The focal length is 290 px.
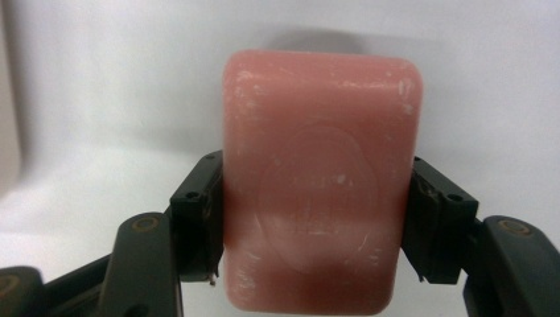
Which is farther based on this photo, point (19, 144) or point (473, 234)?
point (19, 144)

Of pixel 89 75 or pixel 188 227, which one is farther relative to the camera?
pixel 89 75

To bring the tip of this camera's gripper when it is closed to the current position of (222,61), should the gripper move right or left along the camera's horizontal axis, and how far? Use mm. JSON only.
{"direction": "left", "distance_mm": 29}

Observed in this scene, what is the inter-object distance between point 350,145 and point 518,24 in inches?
3.44

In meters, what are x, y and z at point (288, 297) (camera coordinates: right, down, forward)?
(0.003, 0.037, 0.076)

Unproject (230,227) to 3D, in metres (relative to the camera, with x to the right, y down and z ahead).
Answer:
(-0.012, 0.018, 0.074)

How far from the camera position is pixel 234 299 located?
0.256 feet

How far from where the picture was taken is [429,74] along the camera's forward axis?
0.103m

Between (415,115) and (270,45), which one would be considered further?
(270,45)

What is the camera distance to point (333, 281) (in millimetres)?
73

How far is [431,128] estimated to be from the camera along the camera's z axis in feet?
0.353

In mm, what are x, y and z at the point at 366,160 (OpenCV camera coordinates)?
(20, 0, 65)

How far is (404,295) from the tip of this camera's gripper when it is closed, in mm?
71

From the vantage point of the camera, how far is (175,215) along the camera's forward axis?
0.218 feet

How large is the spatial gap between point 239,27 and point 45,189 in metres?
0.098

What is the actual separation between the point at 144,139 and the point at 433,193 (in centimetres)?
9.8

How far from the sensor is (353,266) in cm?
7.2

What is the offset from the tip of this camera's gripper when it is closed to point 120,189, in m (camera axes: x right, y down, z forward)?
(-0.071, 0.004, 0.000)

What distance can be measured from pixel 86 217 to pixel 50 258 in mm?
26

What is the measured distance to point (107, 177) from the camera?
111 millimetres

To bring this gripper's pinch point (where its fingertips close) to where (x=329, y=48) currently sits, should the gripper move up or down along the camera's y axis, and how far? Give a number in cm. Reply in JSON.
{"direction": "up", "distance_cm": 4.7}

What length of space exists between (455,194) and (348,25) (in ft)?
0.214

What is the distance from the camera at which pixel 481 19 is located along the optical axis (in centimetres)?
9.8

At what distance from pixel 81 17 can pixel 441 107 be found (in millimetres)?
131

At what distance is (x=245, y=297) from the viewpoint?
3.03 inches
